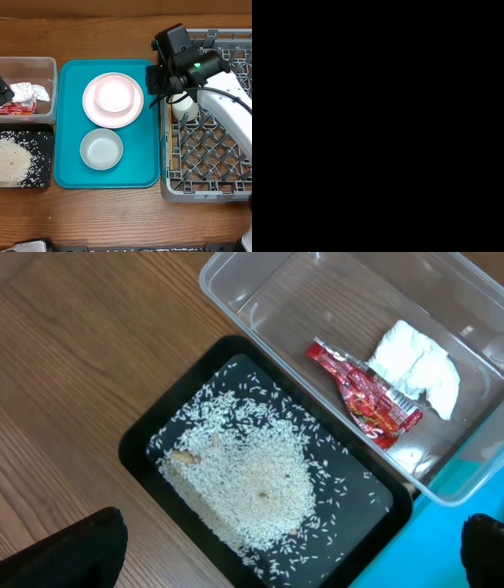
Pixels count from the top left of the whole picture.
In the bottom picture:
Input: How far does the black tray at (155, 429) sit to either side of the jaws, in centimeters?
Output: left by 16.4
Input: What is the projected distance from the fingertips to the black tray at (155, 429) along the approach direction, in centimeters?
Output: 28.4
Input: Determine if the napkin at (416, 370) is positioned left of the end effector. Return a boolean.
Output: False
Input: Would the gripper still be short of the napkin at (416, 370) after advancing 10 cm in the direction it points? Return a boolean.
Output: True
